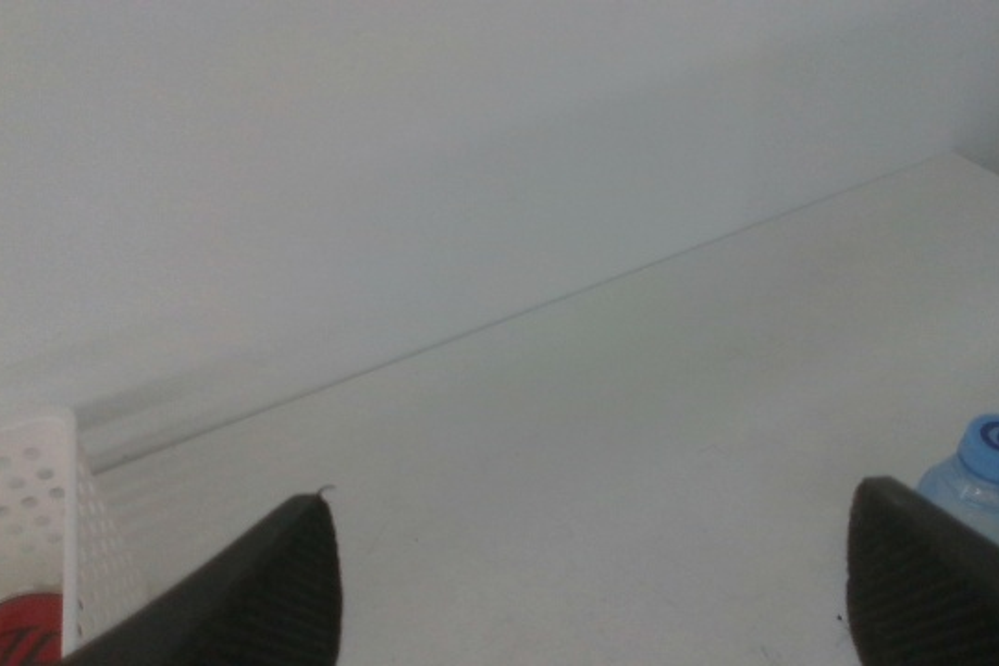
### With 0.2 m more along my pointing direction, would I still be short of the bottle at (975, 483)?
Yes.

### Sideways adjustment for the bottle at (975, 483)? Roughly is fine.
21 cm right, approximately.

